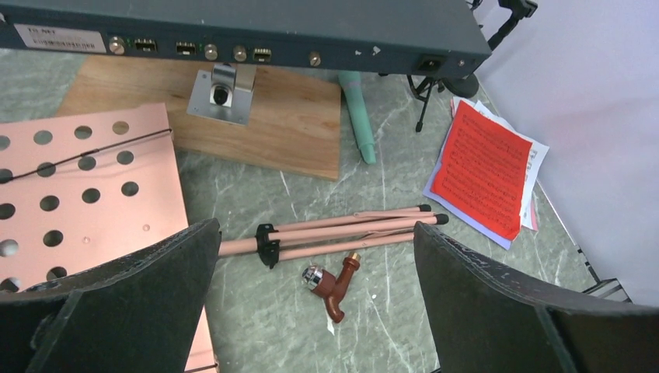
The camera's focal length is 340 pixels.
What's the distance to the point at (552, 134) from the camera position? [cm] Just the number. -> 79.6
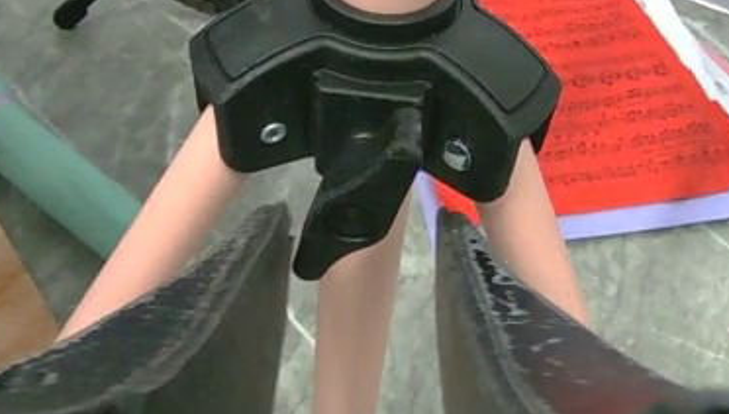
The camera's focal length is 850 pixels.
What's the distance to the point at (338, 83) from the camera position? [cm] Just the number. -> 13.6
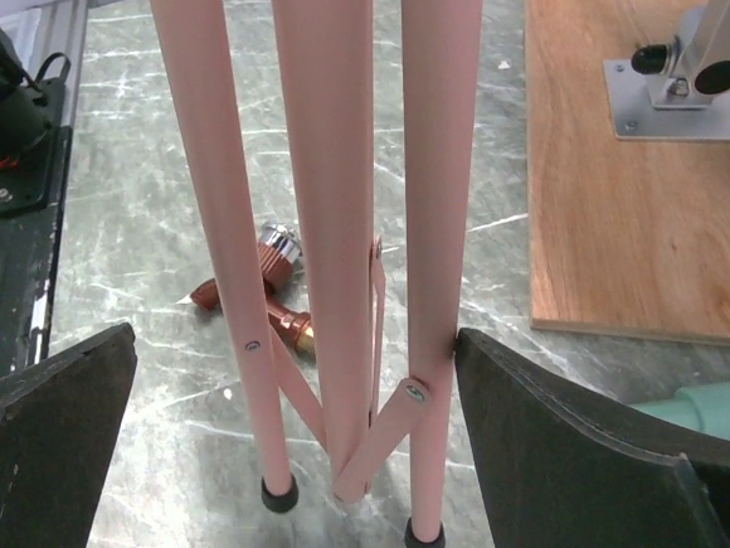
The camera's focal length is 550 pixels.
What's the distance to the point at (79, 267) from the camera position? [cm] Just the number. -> 43.4
